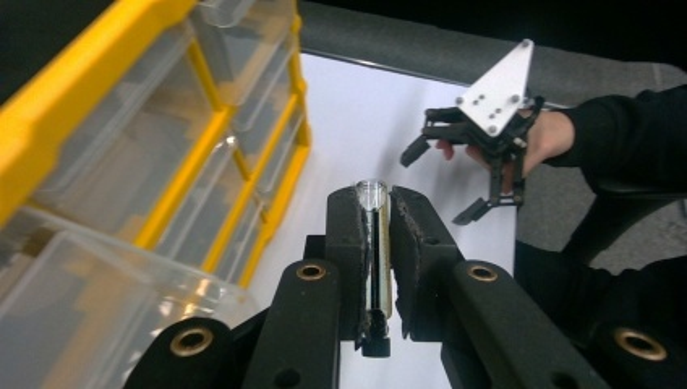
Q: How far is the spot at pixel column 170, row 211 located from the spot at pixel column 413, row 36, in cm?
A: around 153.0 centimeters
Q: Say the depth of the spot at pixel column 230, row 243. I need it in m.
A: around 0.321 meters
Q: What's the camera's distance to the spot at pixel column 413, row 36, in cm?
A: around 152.0 centimeters
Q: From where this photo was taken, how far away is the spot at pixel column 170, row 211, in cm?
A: around 22.3 centimeters
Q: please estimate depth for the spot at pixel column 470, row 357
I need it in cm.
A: around 6.4 centimeters
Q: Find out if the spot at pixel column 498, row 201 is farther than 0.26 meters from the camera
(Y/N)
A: Y
